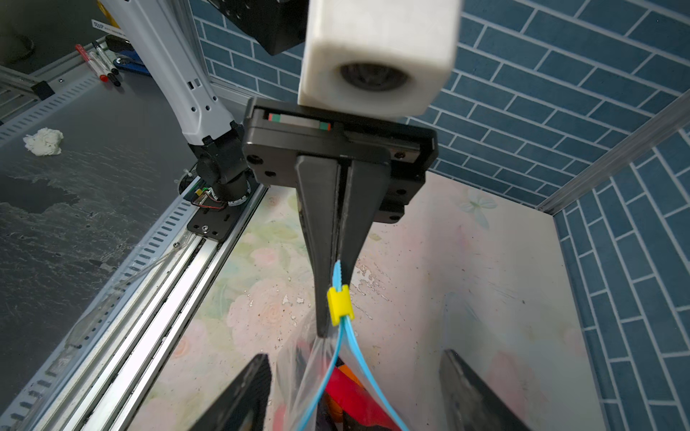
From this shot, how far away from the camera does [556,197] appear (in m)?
0.662

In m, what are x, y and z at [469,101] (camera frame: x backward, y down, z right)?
(-0.540, -0.258, 0.264)

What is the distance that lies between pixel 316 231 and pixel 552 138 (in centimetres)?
68.8

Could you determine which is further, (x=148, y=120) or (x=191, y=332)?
(x=148, y=120)

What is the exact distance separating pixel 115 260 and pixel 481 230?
72.0 cm

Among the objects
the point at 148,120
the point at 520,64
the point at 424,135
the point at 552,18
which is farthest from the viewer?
the point at 148,120

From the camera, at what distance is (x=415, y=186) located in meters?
0.126

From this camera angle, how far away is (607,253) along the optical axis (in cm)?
52.3

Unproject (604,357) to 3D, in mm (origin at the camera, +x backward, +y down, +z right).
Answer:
(-473, 240, 496)

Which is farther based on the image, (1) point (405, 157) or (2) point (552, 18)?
(2) point (552, 18)

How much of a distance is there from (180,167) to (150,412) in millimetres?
400

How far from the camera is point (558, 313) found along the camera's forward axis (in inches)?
19.94

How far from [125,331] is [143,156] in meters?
0.329

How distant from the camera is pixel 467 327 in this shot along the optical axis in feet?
1.487

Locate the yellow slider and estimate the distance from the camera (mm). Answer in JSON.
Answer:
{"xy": [339, 303], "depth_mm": 95}

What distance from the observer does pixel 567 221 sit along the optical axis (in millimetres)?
642

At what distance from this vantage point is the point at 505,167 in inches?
25.37

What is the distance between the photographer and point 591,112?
0.499 metres
